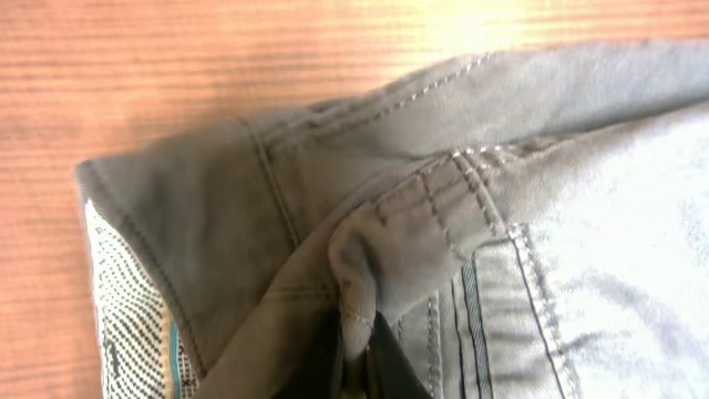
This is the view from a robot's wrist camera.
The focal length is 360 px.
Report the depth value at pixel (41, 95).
10.2 cm

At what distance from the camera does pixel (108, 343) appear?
9.8 cm

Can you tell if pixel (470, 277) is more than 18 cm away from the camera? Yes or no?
no

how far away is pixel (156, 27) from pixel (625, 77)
13.4 cm

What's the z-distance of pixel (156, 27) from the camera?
10.3 cm

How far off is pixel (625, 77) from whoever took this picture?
10.0 cm

